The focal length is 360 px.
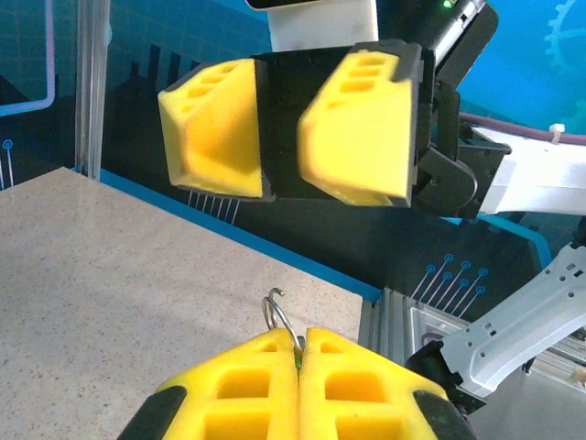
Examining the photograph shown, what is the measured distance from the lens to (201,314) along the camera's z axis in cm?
55.9

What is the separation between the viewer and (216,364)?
7.1 cm

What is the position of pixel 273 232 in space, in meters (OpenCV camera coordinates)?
(-0.043, 0.028, 0.790)

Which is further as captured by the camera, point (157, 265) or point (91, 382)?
point (157, 265)

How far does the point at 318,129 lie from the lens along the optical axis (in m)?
0.086

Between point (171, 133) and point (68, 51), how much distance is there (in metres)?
0.734

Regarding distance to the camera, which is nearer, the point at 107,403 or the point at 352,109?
the point at 352,109

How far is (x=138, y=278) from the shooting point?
0.580 metres

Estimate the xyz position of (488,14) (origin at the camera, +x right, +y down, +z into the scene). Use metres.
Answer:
(0.115, -0.120, 0.207)

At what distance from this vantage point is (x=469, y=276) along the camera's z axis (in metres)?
0.718

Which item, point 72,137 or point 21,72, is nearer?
point 21,72

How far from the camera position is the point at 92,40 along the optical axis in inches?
26.36

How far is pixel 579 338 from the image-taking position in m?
0.816

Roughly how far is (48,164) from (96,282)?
0.344 metres

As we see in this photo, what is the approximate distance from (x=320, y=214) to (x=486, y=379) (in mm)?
429

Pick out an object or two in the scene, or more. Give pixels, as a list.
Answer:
- tiny grey metal key (276, 318)

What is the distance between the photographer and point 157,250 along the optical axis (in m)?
0.648

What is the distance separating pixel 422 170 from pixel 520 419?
1.939 ft
